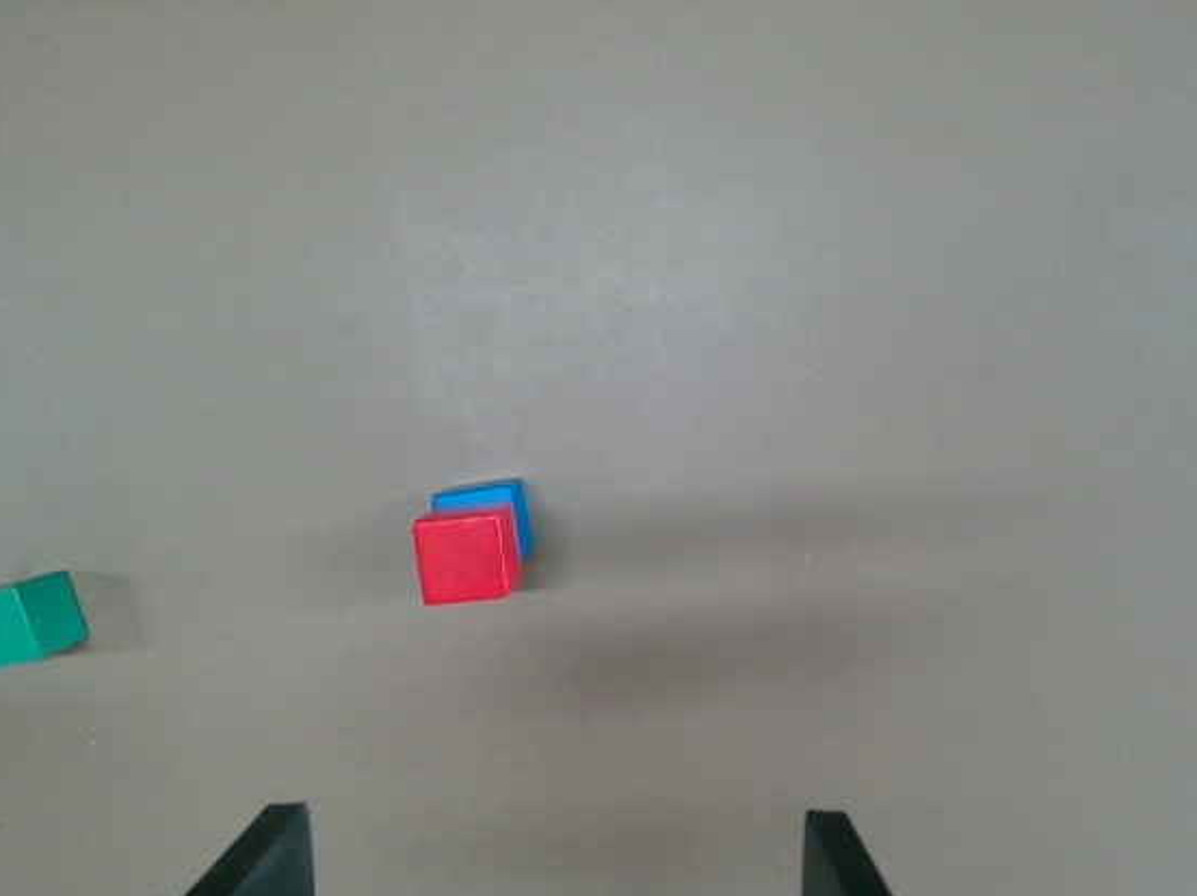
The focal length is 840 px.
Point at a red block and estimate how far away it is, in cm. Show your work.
Pixel: (468, 546)
Opposite edges: (462, 510), (473, 600)
Size in the image = sqrt((473 - 462)^2 + (600 - 510)^2) = 91 px
True size: about 5.1 cm
Depth = focal length * true size / size in the image = 840 * 5.1 / 91 = 47.1 cm
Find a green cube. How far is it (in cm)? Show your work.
Pixel: (20, 622)
Opposite edges: (8, 586), (28, 661)
Size in the image = sqrt((28 - 8)^2 + (661 - 586)^2) = 78 px
True size: about 5.0 cm
Depth = focal length * true size / size in the image = 840 * 5.0 / 78 = 53.8 cm
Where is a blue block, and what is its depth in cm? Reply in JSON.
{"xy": [501, 492], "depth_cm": 51.3}
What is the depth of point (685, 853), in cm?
59.3
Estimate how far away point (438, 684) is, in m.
0.578
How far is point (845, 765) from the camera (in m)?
0.580
